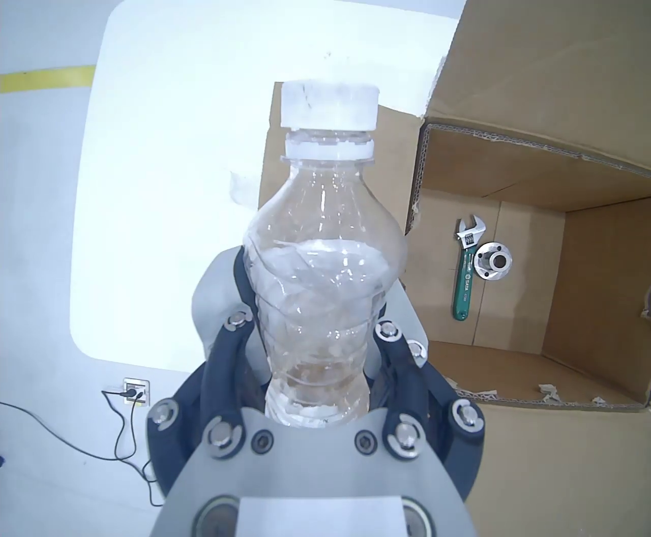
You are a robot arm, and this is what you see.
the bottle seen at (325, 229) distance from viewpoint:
84 mm
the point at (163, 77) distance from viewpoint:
344 mm
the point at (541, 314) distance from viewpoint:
360 mm
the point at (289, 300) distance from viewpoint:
89 mm
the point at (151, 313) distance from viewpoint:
364 mm
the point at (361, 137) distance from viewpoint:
85 mm
